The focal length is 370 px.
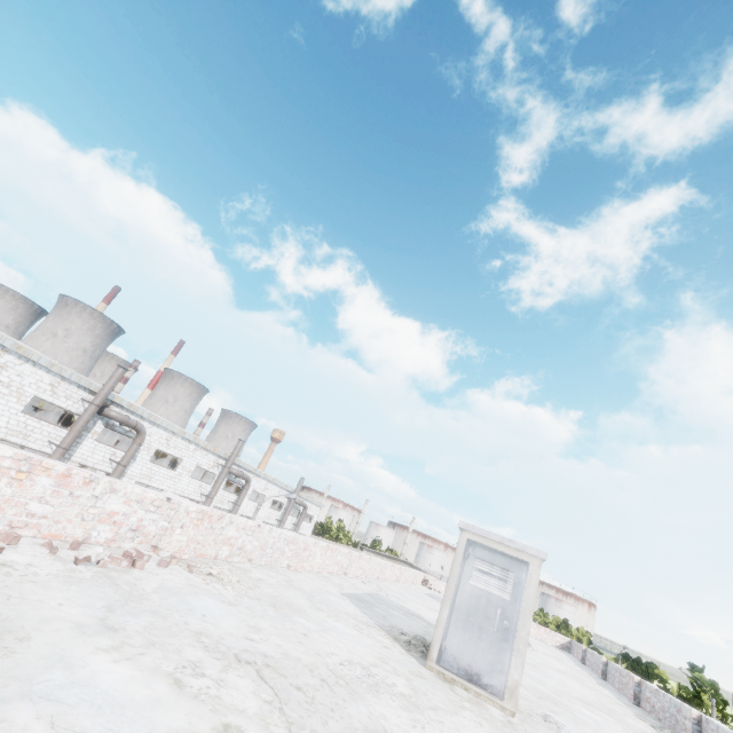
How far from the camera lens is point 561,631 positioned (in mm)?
67562

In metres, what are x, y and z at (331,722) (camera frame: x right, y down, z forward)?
(-0.29, 2.99, 3.08)

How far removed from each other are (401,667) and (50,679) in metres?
4.76

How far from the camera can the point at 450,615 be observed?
6.16 metres

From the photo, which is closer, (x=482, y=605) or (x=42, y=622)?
(x=42, y=622)

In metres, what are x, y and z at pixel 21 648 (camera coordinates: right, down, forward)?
(-2.21, 1.80, 2.34)

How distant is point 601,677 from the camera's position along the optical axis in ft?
53.4

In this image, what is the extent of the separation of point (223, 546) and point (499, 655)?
5.15 meters

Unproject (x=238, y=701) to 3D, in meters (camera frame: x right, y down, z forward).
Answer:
(-0.98, 2.56, 2.80)

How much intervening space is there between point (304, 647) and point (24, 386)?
23.3 meters

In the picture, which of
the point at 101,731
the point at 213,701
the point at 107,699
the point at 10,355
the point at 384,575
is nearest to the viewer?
the point at 101,731

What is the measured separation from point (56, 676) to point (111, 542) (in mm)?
3286

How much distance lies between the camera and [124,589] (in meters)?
3.90

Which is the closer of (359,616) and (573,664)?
(359,616)

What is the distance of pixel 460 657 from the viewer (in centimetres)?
584

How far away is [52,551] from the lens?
385cm

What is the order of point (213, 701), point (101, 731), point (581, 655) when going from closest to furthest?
point (101, 731) < point (213, 701) < point (581, 655)

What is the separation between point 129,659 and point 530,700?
7503 millimetres

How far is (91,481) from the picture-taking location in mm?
4648

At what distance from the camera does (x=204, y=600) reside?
4.59m

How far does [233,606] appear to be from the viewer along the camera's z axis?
4840 mm

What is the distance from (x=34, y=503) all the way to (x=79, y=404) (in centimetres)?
2261

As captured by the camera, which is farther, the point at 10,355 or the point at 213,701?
the point at 10,355
